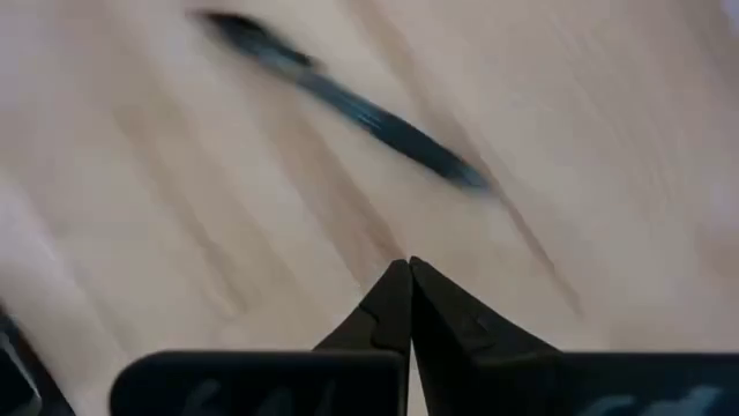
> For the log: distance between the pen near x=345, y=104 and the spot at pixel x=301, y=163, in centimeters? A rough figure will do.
About 3 cm.
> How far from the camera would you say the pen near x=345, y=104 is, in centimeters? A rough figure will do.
About 15 cm from the camera.
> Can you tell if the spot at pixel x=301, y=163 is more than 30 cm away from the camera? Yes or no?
no
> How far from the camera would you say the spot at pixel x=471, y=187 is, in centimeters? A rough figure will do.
Roughly 15 cm.
